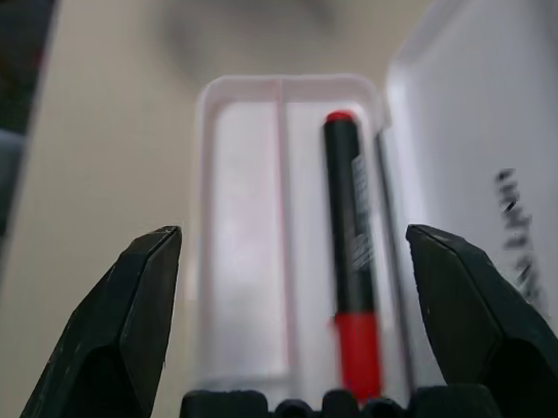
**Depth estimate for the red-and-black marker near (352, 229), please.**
16.6 centimetres

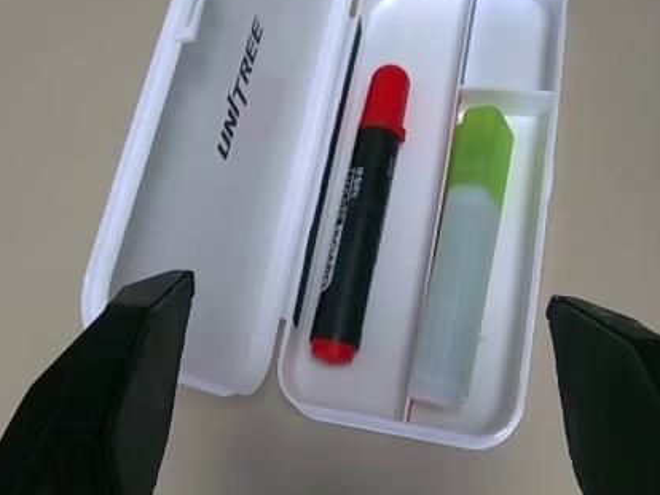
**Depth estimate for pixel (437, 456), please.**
21.1 centimetres

